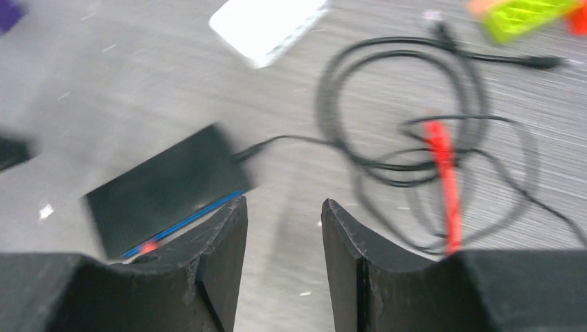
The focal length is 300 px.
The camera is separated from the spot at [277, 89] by 29.9 centimetres.
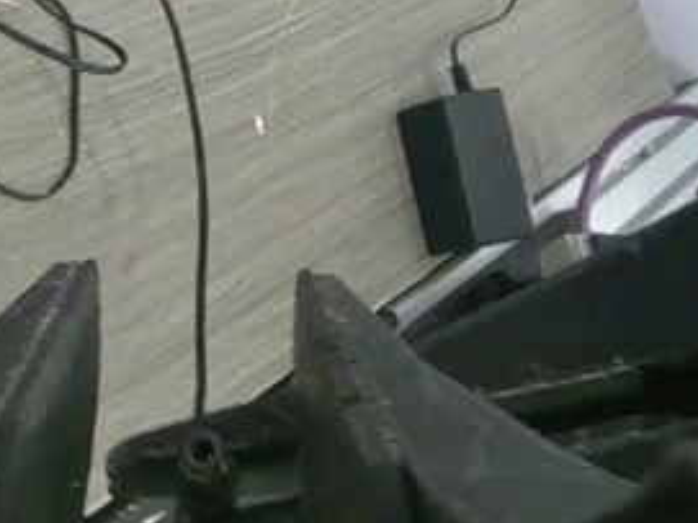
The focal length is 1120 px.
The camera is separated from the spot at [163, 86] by 42.9 centimetres.
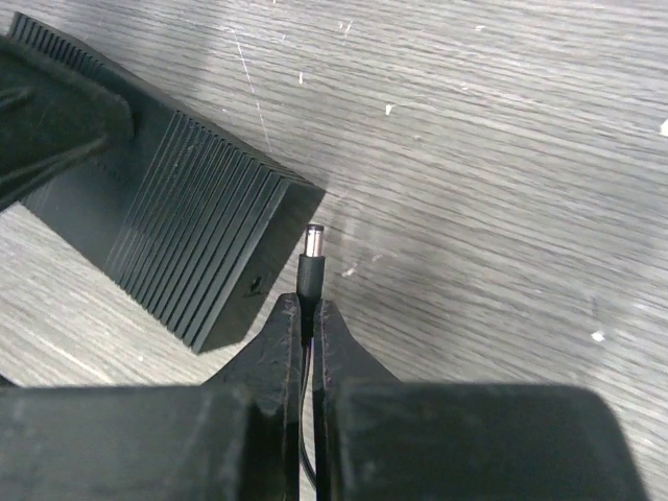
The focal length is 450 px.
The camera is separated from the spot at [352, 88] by 15.6 centimetres.
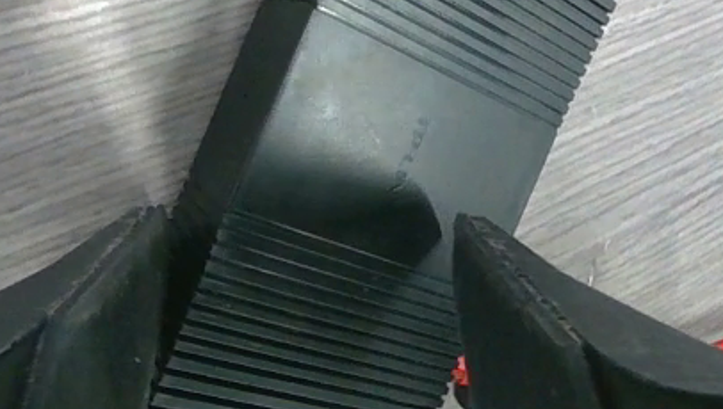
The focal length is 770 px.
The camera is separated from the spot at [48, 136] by 14.1 centimetres.
